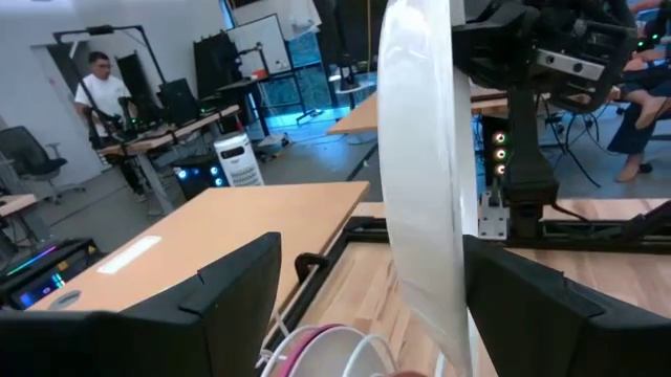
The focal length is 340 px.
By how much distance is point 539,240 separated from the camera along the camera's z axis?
0.612 metres

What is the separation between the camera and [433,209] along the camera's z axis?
94mm

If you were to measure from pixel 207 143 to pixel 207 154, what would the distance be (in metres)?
0.471

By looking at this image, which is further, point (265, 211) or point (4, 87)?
point (4, 87)

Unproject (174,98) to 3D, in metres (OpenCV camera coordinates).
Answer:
(-1.592, -0.900, 3.271)

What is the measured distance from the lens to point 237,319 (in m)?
0.071

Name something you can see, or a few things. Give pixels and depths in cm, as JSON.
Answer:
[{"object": "plate", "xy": [419, 157], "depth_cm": 9.3}, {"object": "person", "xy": [101, 89], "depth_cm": 321.1}]

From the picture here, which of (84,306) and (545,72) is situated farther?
(84,306)

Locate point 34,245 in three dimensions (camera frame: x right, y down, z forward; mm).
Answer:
(-1834, 324, 2021)

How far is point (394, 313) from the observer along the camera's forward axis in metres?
0.563

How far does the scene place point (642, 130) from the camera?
2244mm

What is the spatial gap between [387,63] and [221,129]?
3883 mm

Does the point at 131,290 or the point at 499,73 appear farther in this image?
the point at 131,290

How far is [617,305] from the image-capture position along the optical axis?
0.062 m

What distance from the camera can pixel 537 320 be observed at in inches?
2.72

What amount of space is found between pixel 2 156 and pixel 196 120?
292.2 cm

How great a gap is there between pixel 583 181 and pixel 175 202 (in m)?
3.632

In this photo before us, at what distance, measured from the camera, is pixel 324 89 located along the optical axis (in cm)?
469.1
